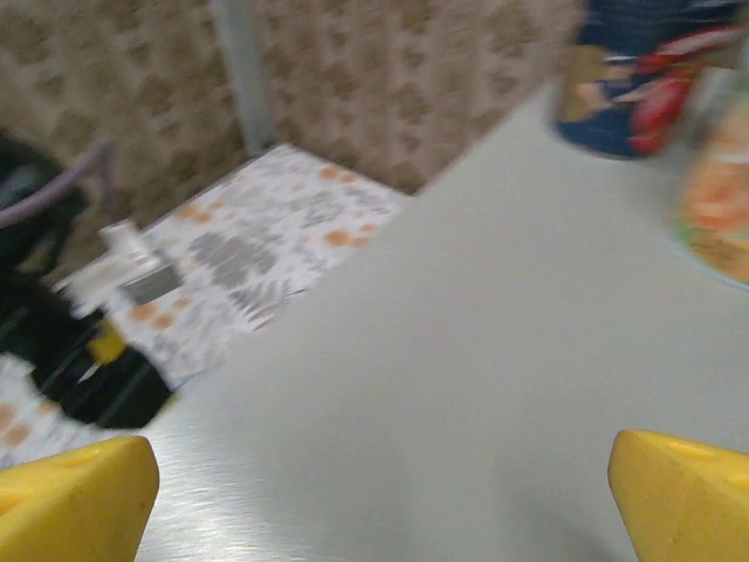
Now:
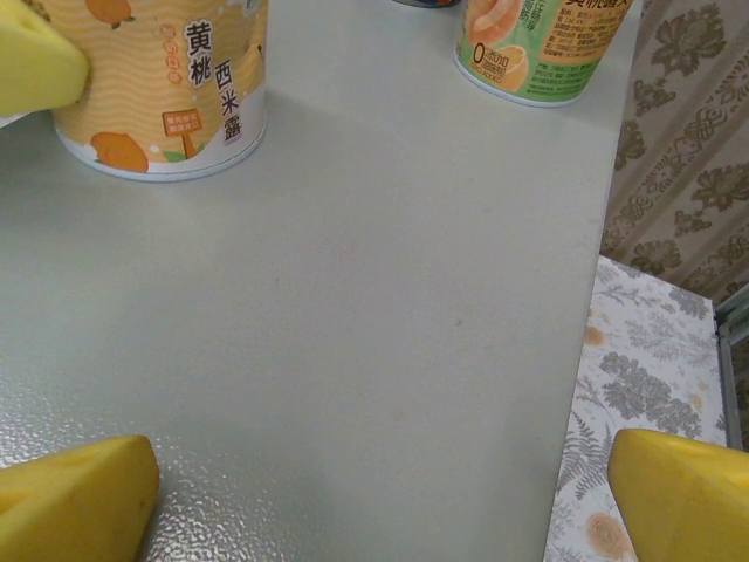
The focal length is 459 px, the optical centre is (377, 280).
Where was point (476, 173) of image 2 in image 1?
[709, 407]
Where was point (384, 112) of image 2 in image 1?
[591, 316]
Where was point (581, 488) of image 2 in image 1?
out of view
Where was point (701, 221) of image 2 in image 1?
out of view
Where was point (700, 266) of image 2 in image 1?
out of view
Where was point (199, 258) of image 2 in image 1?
[415, 517]
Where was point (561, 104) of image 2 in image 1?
out of view
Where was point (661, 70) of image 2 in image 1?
out of view
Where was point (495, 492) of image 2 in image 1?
out of view
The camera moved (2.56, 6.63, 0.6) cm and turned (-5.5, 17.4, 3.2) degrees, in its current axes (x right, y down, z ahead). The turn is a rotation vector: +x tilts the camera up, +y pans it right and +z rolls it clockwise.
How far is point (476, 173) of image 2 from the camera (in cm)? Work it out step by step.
In image 1: (709, 407)
Lens distortion: small
With the camera's turn undone = (709, 407) rotated by (5.5, -17.4, -3.2) degrees = (531, 333)
Shift in y = 333 − 173 = 160 px
Pixels from centre = 333 − 280 = 53 px
Depth = (focal length × move down − pixels from centre × move ahead) / shift = (459 × 6.63 − 53 × 0.6) / 160 = (3043.17 − 31.8) / 160 = 3011.37 / 160 = 18.8 cm
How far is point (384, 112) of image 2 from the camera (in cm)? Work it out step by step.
In image 1: (591, 316)
Lens distortion: small
With the camera's turn undone = (591, 316) rotated by (5.5, -17.4, -3.2) degrees = (438, 263)
Shift in y = 263 − 112 = 151 px
Pixels from centre = 263 − 280 = -17 px
Depth = (focal length × move down − pixels from centre × move ahead) / shift = (459 × 6.63 − (-17) × 0.6) / 151 = (3043.17 − (-10.2)) / 151 = 3053.37 / 151 = 20.2 cm
